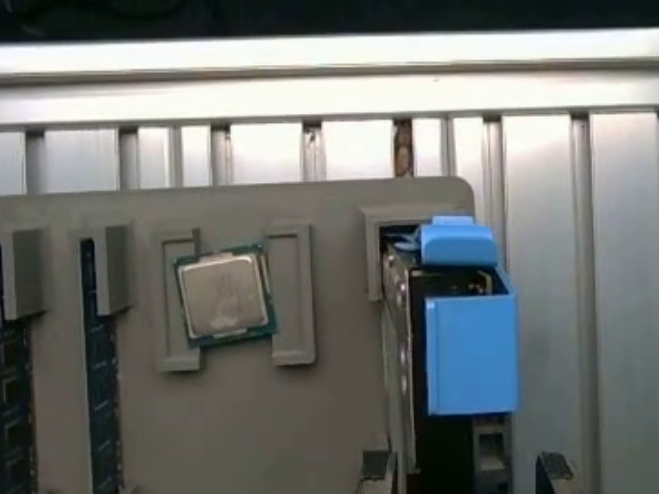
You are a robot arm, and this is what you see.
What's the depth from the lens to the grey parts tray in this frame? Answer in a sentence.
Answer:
The grey parts tray is at a depth of 12.1 inches.
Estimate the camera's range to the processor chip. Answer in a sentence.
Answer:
From the lens, the processor chip is about 11.6 inches away.
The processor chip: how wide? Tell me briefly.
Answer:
The processor chip is approximately 1.4 inches in width.
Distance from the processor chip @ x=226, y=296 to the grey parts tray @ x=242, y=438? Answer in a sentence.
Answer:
The processor chip @ x=226, y=296 lies at a distance from the grey parts tray @ x=242, y=438 of about 2.5 inches.
